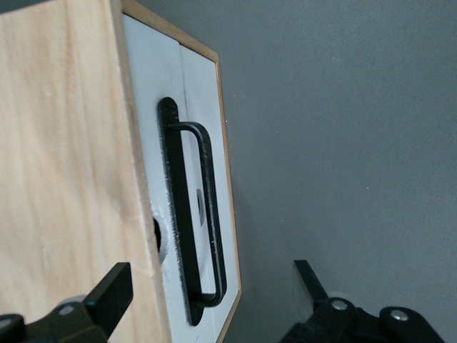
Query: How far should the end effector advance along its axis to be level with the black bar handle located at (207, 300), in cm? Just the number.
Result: 8.4
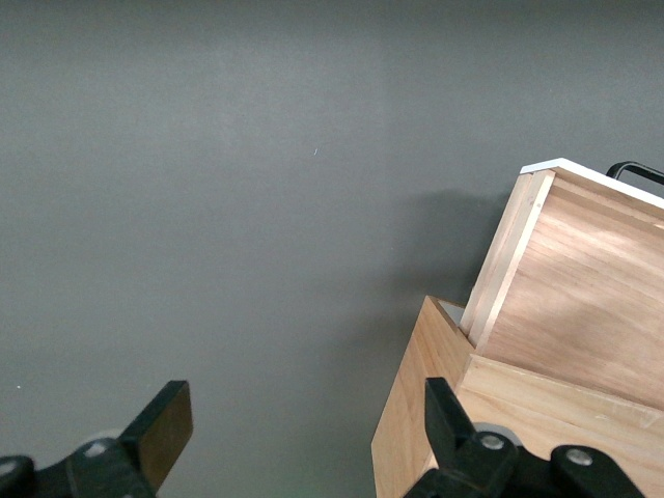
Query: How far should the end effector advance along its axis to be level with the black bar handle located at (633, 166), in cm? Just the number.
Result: 26.4
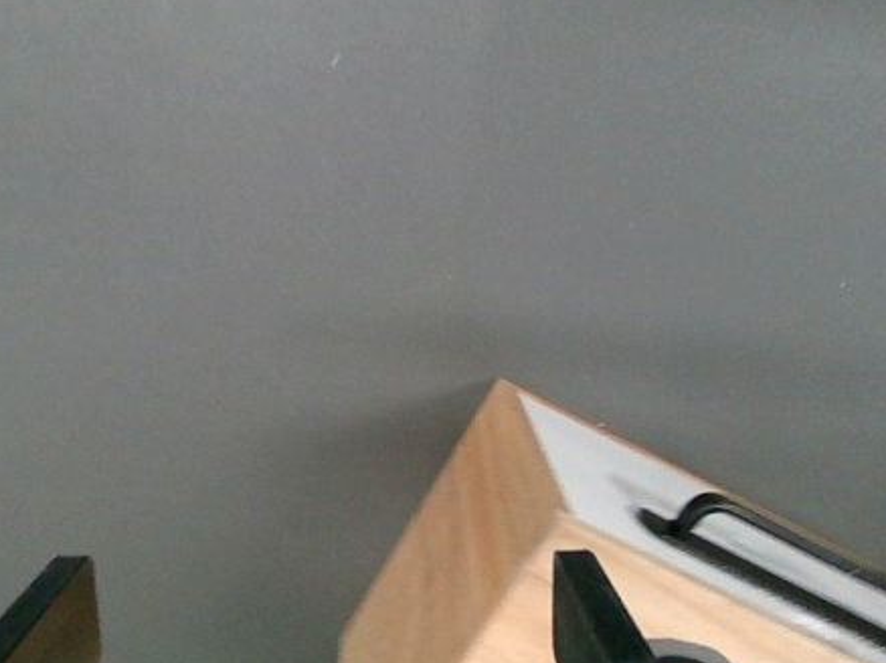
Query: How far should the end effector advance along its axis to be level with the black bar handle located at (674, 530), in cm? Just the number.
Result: 26.3
